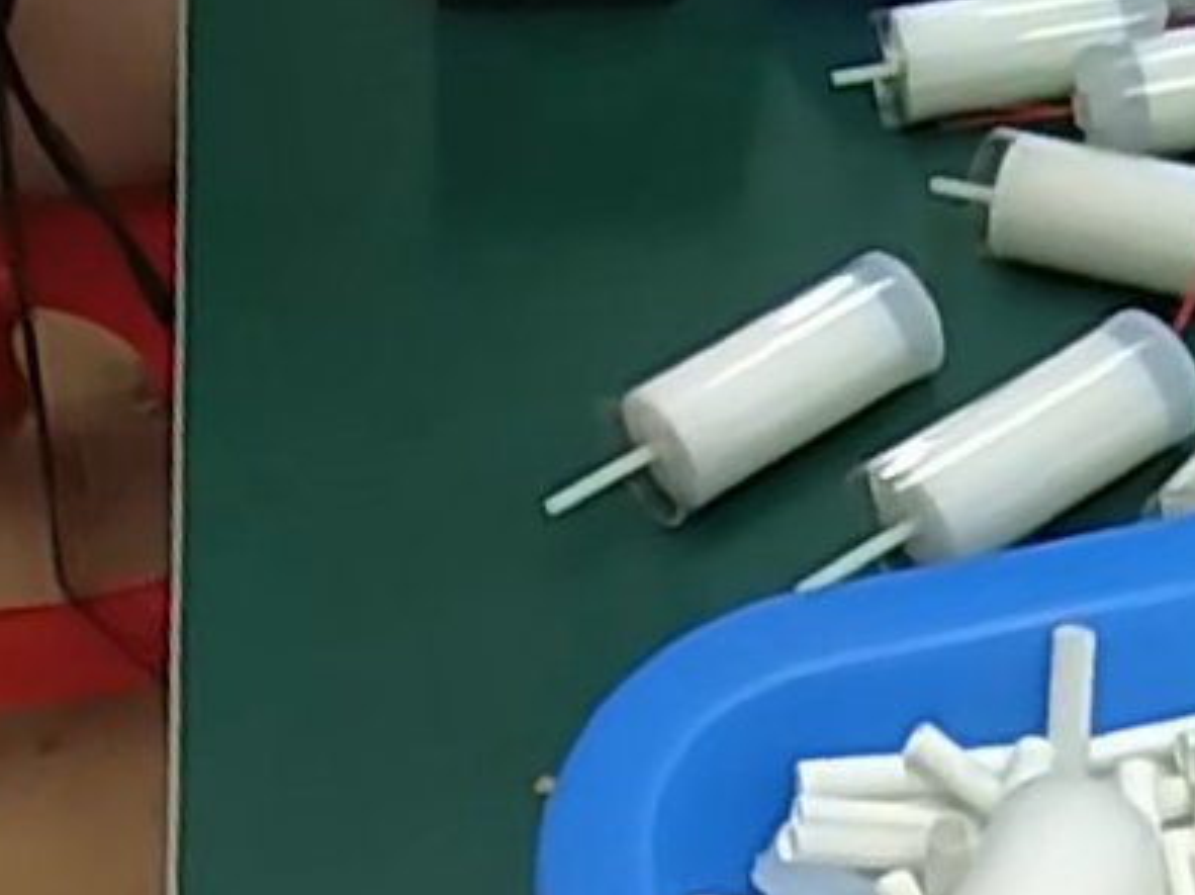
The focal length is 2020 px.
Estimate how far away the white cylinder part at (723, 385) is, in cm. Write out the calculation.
Opposite edges: (547, 517), (929, 293)
Actual span: about 6.7 cm
Span in pixels = sqrt((929 - 547)^2 + (517 - 293)^2) = 443 px
Depth = focal length * actual span / span in pixels = 2020 * 6.7 / 443 = 30.6 cm
